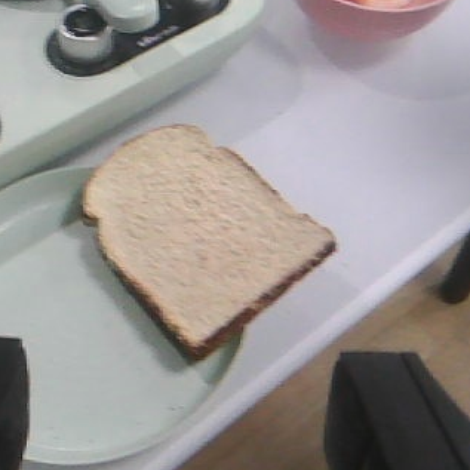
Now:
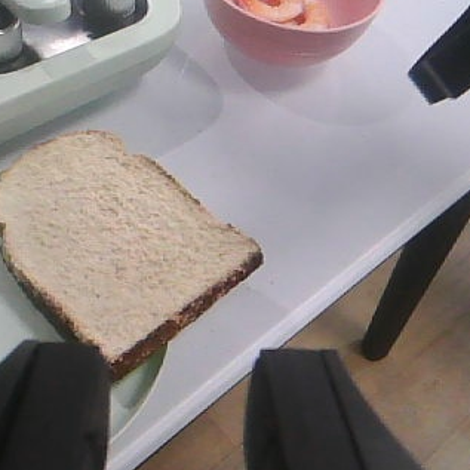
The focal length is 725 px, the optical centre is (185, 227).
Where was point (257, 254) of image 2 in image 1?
[330, 242]
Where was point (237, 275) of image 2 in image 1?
[312, 263]
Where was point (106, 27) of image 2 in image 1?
[191, 20]
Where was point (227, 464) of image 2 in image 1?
[305, 399]
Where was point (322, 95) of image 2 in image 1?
[402, 71]
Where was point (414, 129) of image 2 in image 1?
out of view
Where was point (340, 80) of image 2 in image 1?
[421, 54]
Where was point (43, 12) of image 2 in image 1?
[134, 21]
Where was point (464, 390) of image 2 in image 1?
out of view
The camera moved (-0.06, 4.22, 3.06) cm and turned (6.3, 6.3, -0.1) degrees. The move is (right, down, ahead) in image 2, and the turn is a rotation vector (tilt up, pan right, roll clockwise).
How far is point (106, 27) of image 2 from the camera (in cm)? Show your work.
Same point in image 1: (191, 20)
Lens distortion: small
With the camera's turn undone = (191, 20) rotated by (-6.3, -6.3, 0.1) degrees = (112, 103)
Disparity in y = 103 − 27 = 76 px
Pixels from centre = 103 − 227 = -124 px
Depth = (focal length × move down − pixels from centre × move ahead) / disparity = (725 × 4.22 − (-124) × 3.06) / 76 = (3059.5 − (-379.44)) / 76 = 3438.94 / 76 = 45.2 cm
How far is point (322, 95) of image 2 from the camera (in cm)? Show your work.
Same point in image 1: (402, 71)
Lens distortion: small
With the camera's turn undone = (402, 71) rotated by (-6.3, -6.3, 0.1) degrees = (315, 156)
Disparity in y = 156 − 95 = 61 px
Pixels from centre = 156 − 227 = -71 px
Depth = (focal length × move down − pixels from centre × move ahead) / disparity = (725 × 4.22 − (-71) × 3.06) / 61 = (3059.5 − (-217.26)) / 61 = 3276.76 / 61 = 53.7 cm
